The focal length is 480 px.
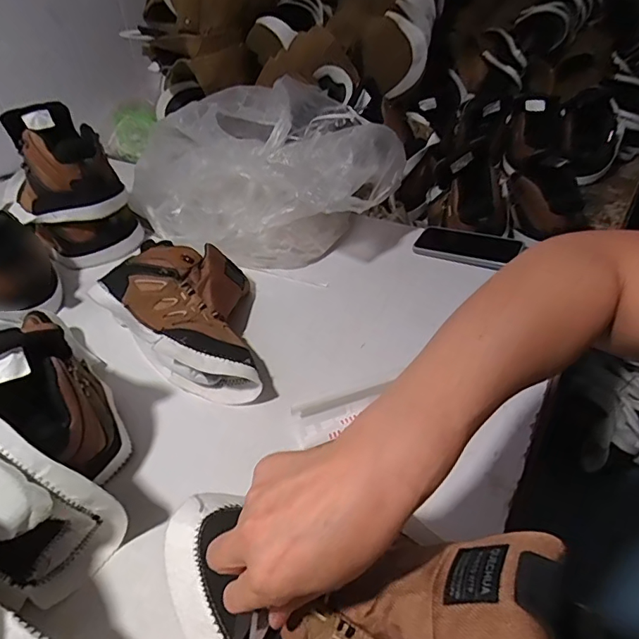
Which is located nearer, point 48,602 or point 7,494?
point 7,494

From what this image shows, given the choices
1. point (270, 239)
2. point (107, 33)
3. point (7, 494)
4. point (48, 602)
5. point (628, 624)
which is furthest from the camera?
point (107, 33)

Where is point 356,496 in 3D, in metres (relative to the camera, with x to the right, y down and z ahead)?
(0.018, 0.087, 0.233)

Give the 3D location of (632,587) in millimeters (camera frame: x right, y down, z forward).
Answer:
(717, 616, 1096)

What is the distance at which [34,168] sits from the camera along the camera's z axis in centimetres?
70.9

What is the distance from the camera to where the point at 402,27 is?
1.114 m

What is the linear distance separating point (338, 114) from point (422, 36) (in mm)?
567

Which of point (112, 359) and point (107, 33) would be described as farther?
point (107, 33)

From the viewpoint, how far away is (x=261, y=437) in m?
0.510

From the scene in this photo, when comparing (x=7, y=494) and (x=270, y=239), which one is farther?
(x=270, y=239)

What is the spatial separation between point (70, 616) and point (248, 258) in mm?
502

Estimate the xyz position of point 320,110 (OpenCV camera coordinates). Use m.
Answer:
(0.001, -0.352, 0.804)

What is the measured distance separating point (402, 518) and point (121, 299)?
486 millimetres

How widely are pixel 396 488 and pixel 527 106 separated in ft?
3.513

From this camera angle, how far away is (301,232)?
2.363 ft

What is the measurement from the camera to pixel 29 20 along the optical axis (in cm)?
110.5

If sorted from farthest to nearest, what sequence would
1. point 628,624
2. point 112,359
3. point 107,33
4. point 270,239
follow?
point 107,33 > point 628,624 > point 270,239 > point 112,359

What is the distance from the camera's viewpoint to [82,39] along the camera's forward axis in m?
1.183

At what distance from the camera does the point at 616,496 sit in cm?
126.2

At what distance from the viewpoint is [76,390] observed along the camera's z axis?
425mm

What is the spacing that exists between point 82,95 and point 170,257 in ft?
2.839

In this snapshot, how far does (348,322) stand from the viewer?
645 millimetres

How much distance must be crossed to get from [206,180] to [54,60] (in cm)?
80.0
